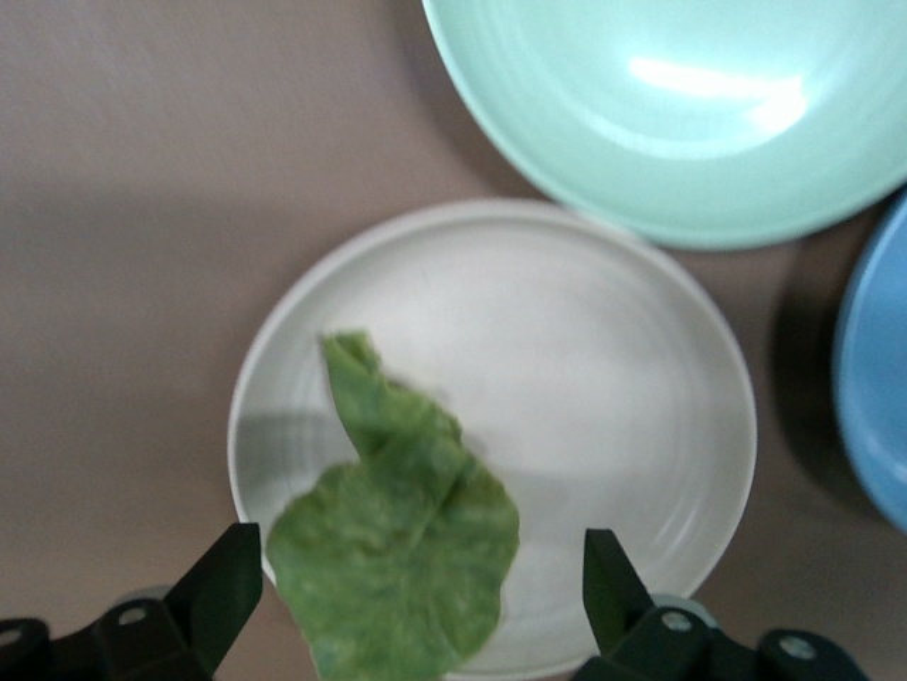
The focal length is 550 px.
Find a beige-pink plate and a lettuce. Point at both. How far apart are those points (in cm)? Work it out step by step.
Beige-pink plate: at (624, 427), depth ≈ 21.9 cm
Lettuce: at (398, 545), depth ≈ 22.1 cm
Offset across the image ≈ 10.2 cm
Depth offset = 22.1 - 21.9 = 0.2 cm
Distance = √(offset across the image² + depth offset²) = √(10.2² + 0.2²) = 10.2 cm
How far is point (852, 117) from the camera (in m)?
0.18
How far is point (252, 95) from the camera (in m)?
0.19
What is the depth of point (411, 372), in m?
0.21
